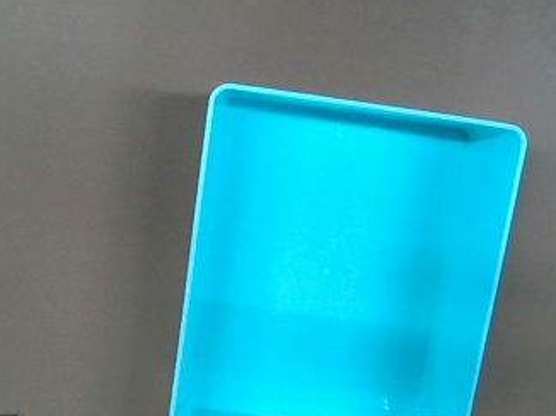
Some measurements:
| the spot at pixel x=110, y=256 or the spot at pixel x=515, y=157 in front | the spot at pixel x=515, y=157 |
| the spot at pixel x=243, y=253 depth from viewpoint | 60.9 cm |
| the turquoise bin seen at x=345, y=294 distance from lens | 62.1 cm |
| lens-to-spot at pixel x=144, y=92 distance | 57.6 cm |
